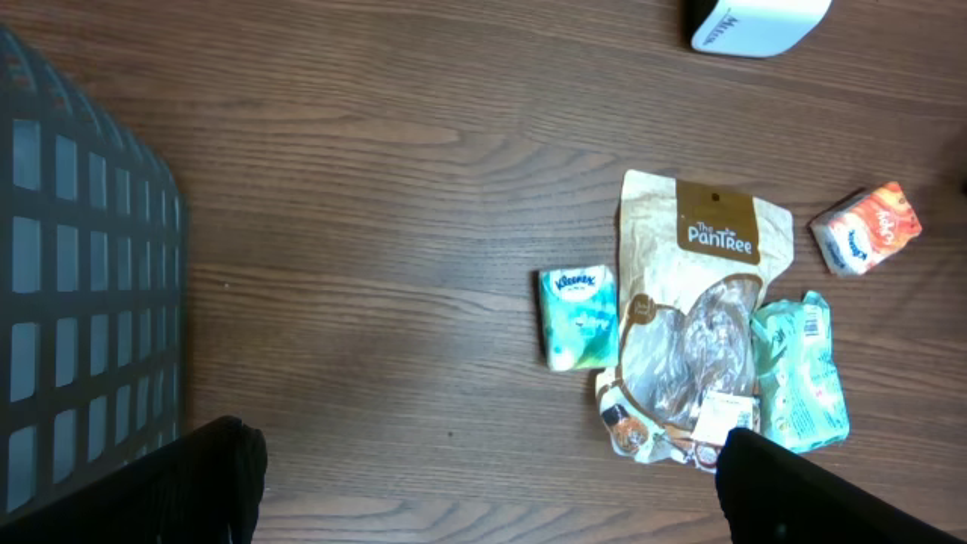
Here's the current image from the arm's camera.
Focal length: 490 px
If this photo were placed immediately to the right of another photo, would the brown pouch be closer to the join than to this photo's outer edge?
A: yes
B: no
B: no
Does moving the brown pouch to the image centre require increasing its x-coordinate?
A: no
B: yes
A: no
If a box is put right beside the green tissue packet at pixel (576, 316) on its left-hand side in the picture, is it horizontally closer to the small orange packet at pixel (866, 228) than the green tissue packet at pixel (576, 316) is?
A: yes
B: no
B: no
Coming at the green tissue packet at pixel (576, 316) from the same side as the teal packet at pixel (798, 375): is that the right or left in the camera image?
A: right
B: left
A: right
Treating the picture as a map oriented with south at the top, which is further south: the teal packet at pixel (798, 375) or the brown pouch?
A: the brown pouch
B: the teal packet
A: the brown pouch
